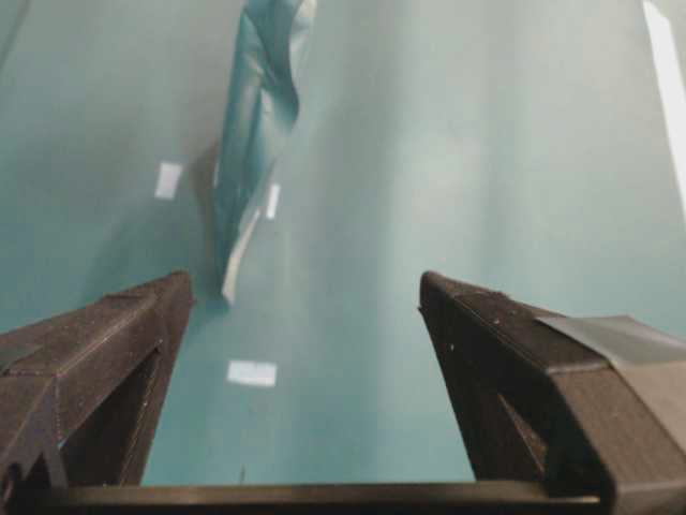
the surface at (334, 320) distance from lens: 0.26 m
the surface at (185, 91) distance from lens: 0.29 m
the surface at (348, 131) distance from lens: 0.30 m
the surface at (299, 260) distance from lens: 0.27 m
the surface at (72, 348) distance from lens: 0.09 m
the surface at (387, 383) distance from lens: 0.25 m
